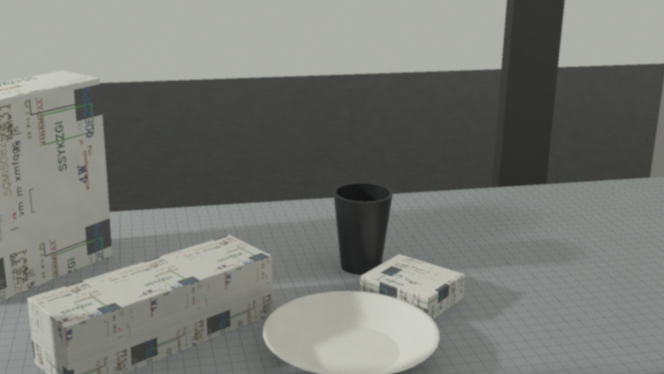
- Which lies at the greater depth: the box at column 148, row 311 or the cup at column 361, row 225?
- the cup
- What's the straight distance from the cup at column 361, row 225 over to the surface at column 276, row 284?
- 115 mm
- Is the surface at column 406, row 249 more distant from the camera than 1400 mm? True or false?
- false
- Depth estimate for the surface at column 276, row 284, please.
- 981 mm
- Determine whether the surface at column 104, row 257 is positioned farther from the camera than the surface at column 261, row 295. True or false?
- true
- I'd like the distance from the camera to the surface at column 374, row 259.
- 1002 mm
